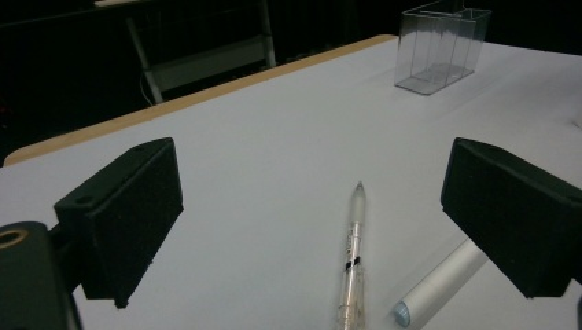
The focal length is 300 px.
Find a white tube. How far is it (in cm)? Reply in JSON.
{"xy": [439, 285], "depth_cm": 18.9}
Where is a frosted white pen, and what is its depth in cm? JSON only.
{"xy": [350, 312], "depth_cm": 18.4}
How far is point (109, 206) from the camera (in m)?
0.06
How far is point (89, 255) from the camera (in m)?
0.06
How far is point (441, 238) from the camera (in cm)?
22.5
